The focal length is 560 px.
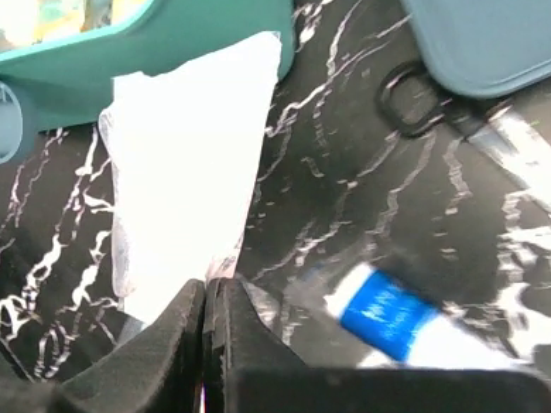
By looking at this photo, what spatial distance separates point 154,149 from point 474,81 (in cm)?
15.4

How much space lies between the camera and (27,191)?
36.5 centimetres

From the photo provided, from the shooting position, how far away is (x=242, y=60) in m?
0.141

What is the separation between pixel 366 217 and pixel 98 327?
18.1 centimetres

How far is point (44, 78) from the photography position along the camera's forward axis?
228 millimetres

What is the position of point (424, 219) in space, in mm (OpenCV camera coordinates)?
(68, 6, 262)

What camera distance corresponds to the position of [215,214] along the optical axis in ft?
0.470

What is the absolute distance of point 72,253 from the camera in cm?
34.7

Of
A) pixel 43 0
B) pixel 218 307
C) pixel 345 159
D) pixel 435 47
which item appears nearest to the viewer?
pixel 218 307

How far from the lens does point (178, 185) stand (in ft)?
0.496

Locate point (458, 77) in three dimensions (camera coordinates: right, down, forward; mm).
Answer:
(71, -51, 224)

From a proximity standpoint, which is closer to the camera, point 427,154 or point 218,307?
point 218,307

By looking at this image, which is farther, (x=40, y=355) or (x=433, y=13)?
(x=40, y=355)

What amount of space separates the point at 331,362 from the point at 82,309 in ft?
0.538

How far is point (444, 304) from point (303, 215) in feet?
0.262

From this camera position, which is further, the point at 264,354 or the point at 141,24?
the point at 141,24

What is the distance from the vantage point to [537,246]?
0.242m

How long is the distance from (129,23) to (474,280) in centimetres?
18.0

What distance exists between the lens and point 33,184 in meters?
0.362

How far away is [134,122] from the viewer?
162mm

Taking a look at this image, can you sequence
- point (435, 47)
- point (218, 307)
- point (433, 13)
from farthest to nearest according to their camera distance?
1. point (433, 13)
2. point (435, 47)
3. point (218, 307)

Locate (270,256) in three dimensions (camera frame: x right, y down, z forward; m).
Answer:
(-0.003, 0.026, 0.292)

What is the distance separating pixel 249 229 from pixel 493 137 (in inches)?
4.98
